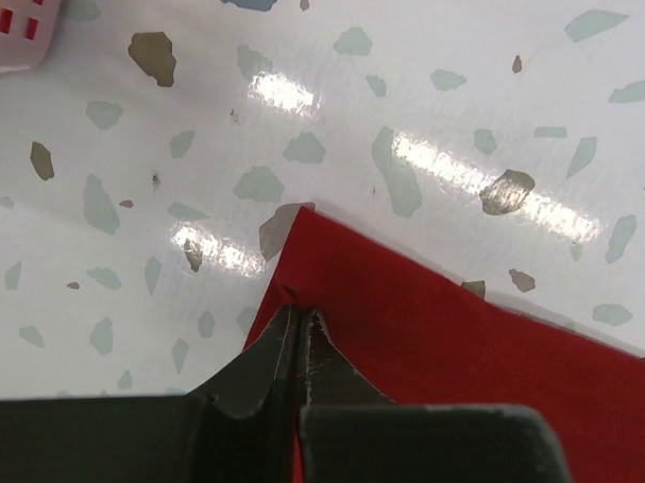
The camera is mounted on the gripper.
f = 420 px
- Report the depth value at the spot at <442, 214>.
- 14.7 centimetres.
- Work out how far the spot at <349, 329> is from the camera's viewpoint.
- 15.7 centimetres.
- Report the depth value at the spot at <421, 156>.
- 14.3 centimetres.
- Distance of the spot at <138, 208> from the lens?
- 15.5 centimetres.
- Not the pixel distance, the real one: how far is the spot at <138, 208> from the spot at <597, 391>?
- 18.7 centimetres.
